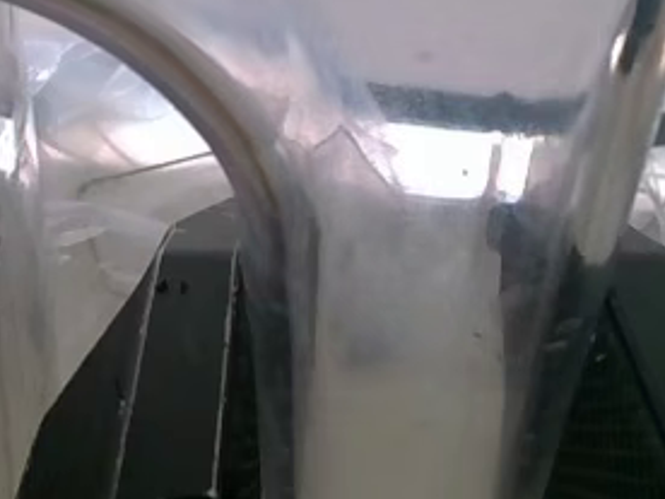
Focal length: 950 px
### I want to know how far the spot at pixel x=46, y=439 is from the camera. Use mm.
63

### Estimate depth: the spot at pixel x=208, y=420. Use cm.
6.3

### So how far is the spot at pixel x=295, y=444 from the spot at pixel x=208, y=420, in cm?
1.6

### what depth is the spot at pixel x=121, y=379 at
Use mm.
65

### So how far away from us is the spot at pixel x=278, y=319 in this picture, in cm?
7.4

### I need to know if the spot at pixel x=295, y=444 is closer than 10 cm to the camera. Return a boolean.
True

